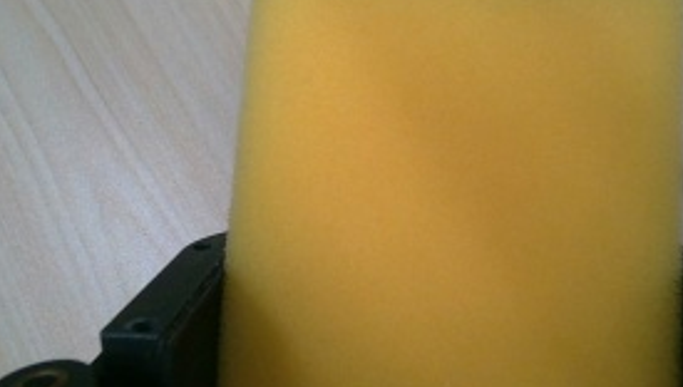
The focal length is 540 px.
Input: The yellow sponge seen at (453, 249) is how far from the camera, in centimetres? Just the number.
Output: 6.9
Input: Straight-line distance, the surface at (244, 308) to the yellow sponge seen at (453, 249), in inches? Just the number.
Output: 1.1
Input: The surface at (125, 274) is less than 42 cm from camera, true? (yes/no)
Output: Yes.
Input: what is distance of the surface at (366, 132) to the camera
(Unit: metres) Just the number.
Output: 0.072
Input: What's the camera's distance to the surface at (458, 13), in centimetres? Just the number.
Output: 7.2
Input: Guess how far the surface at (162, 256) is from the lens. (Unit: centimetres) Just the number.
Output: 16.9
